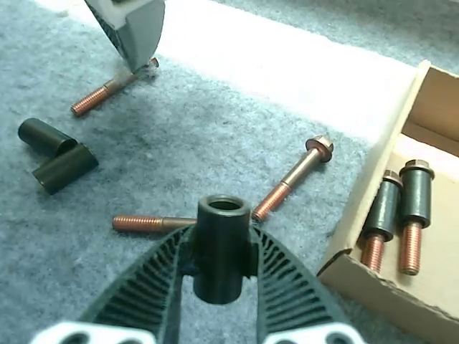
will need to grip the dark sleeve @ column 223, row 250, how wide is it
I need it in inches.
0.8 in.
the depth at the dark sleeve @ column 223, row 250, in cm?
11.2 cm.
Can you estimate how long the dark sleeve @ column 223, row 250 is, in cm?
3.9 cm.
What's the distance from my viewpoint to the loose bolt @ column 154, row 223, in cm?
18.9 cm.
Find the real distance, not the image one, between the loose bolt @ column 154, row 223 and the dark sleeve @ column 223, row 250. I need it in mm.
88 mm.
